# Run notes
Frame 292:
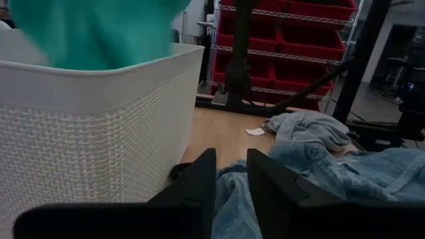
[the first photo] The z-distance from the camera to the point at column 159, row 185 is 11.1 inches.
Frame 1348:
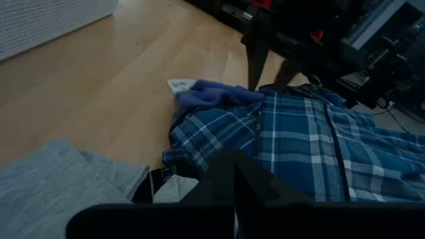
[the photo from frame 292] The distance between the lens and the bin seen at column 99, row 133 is 4.8 inches.
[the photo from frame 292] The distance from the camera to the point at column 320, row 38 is 75.7 inches.
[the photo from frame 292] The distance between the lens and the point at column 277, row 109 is 29.4 inches.
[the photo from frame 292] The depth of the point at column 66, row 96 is 4.2 inches.
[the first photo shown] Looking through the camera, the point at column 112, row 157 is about 5.3 inches away.
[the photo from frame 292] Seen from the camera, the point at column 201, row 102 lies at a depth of 30.3 inches.
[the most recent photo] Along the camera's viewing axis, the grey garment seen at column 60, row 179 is 5.5 inches out.
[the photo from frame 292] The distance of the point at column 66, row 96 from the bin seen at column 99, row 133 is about 1.0 inches.
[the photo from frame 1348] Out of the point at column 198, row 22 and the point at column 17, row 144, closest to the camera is the point at column 17, row 144.
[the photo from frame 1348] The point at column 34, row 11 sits 7.9 inches from the camera.
